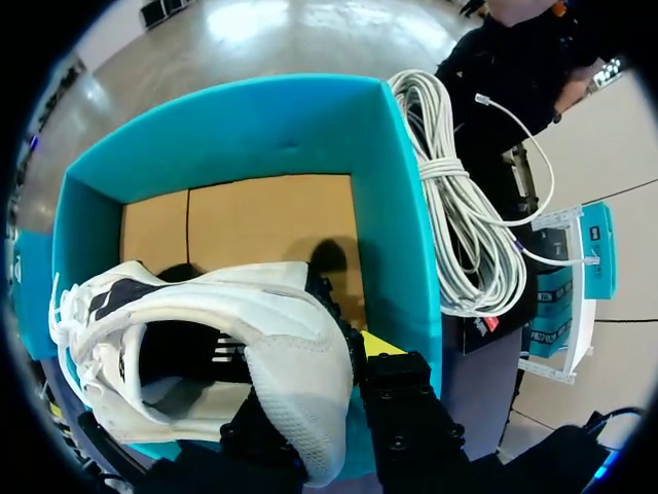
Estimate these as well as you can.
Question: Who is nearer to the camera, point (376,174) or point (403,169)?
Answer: point (403,169)

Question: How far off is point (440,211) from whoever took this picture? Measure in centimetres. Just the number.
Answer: 22.4

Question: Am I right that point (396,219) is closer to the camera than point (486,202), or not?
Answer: Yes

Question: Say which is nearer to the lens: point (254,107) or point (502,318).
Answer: point (254,107)

